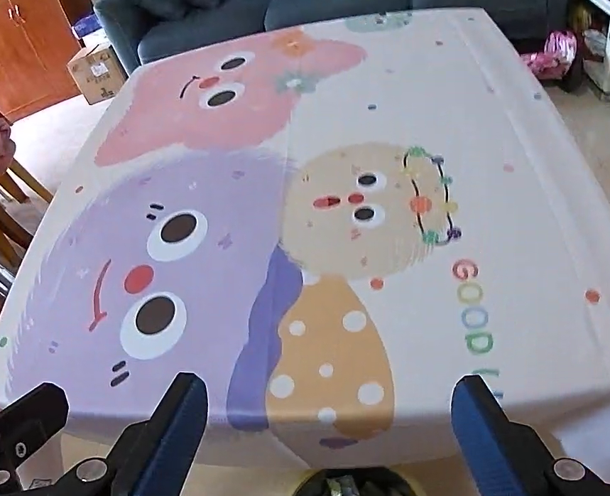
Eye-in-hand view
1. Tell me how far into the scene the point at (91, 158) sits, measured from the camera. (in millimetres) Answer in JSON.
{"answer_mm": 616}
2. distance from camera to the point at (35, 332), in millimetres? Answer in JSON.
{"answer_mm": 421}
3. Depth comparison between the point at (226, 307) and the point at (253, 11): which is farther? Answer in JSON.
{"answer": "point at (253, 11)"}
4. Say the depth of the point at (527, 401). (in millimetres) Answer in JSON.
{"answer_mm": 278}
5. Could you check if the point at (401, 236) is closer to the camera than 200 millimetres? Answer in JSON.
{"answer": false}
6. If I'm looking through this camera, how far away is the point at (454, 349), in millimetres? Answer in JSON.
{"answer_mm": 314}
